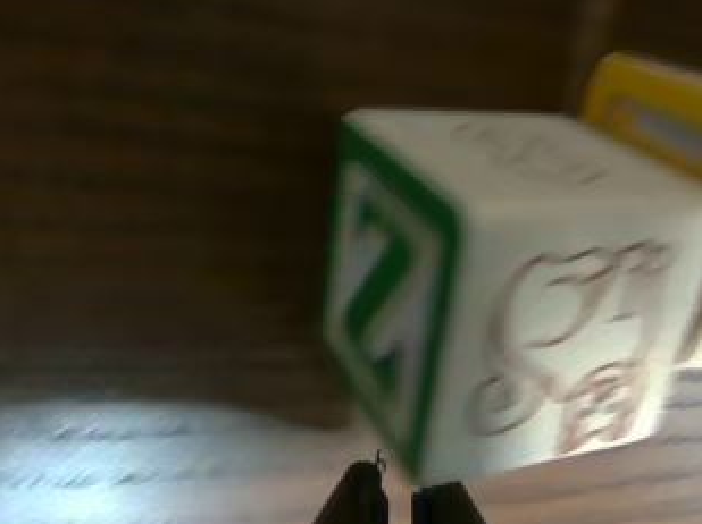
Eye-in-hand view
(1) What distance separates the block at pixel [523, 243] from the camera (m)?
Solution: 0.061 m
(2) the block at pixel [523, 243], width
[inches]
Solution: 1.5 in
